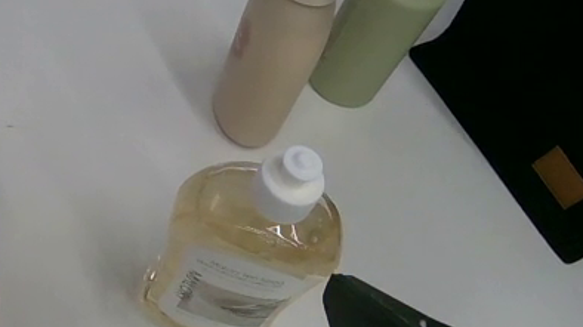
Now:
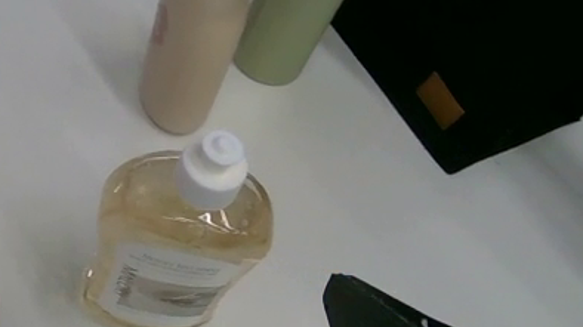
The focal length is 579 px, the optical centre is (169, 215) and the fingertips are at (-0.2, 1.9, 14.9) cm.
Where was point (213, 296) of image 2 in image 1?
[273, 309]
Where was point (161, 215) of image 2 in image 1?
[232, 224]
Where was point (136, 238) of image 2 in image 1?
[206, 244]
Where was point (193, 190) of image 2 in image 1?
[269, 202]
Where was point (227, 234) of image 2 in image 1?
[295, 248]
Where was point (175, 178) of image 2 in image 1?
[251, 189]
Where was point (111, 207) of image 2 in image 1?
[185, 212]
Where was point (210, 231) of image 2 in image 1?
[279, 244]
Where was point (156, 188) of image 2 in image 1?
[230, 197]
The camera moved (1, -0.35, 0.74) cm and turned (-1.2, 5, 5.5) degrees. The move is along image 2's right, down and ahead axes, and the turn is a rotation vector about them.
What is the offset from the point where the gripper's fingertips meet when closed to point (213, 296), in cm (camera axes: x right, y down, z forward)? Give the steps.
Same point in image 1: (273, 309)
Lens distortion: small
Corrected for the turn = (273, 309) rotated by (1.2, -5, -5.5) degrees = (229, 288)
Parallax in x = 229 - 213 = 16 px
Pixels from centre = 229 - 169 = 60 px
Depth = (focal length * move right - pixels from centre * move ahead) / parallax = (579 * 1 - 60 * 0.74) / 16 = (579 - 44.4) / 16 = 534.6 / 16 = 33.4 cm
Right of the camera = (x - centre x) * depth / focal length = (213 - 169) * 33.4 / 579 = 2.5 cm
Down from the camera = (y - centre y) * depth / focal length = (296 - 215) * 33.4 / 579 = 4.7 cm
From the fingertips = (right, down, depth) - fingertips = (2.5, 4.7, 33.4) - (-0.2, 1.9, 14.9) = (2.7, 2.8, 18.5) cm
Would closing now pinch that exact spot? no
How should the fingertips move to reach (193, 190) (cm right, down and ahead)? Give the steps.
Same point in image 1: (269, 202)
Lens distortion: small
Corrected for the turn = (269, 202) rotated by (1.2, -5, -5.5) degrees = (215, 183)
Parallax in x = 215 - 193 = 22 px
Pixels from centre = 215 - 169 = 46 px
Depth = (focal length * move right - pixels from centre * move ahead) / parallax = (579 * 1 - 46 * 0.74) / 22 = (579 - 34.04) / 22 = 544.96 / 22 = 24.8 cm
Right of the camera = (x - centre x) * depth / focal length = (193 - 169) * 24.8 / 579 = 1.0 cm
Down from the camera = (y - centre y) * depth / focal length = (190 - 215) * 24.8 / 579 = -1.1 cm
From the fingertips = (right, down, depth) - fingertips = (1.0, -1.1, 24.8) - (-0.2, 1.9, 14.9) = (1.2, -3.0, 9.9) cm
Would closing now pinch that exact spot? no
